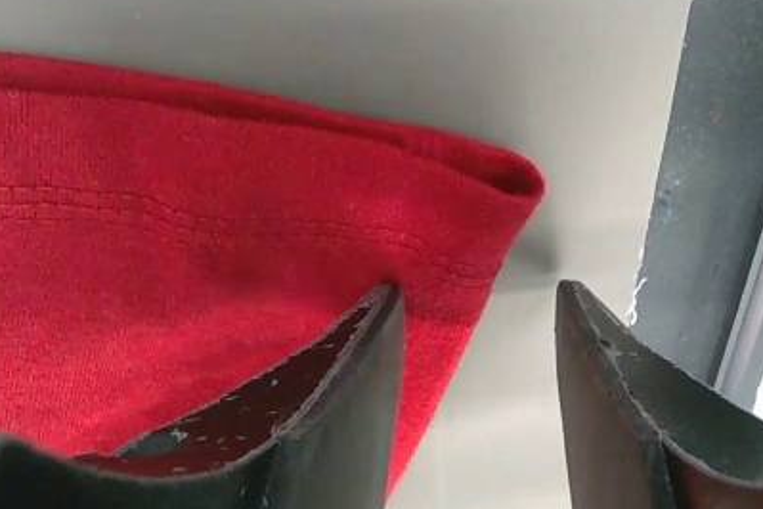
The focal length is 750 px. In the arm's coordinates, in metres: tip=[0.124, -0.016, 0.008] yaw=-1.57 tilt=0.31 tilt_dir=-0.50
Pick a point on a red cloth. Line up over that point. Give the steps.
Red cloth: at (115, 243)
Going straight down, the gripper lands at: (476, 295)
Gap right in the picture ≈ -0.062 m
Gap up in the picture ≈ 0.022 m
Picture right, in the arm's axes = (cos(yaw), sin(yaw)) = (cos(-1.57), sin(-1.57)) = (0.001, -1.000)
Picture up, in the arm's axes = (-sin(yaw), cos(yaw)) = (1.000, 0.001)
Move = gap right * picture right + gap up * picture up = -0.062 * (0.001, -1.000) + 0.022 * (1.000, 0.001) = (0.022, 0.062) m
Target = tip + move = (0.124, -0.016) + (0.022, 0.062) = (0.146, 0.046) m
Length of the move = sqrt(0.022^2 + 0.062^2) = 0.066 m
Already lined up (within 0.02 m)? 0.066 >= 0.02, so no
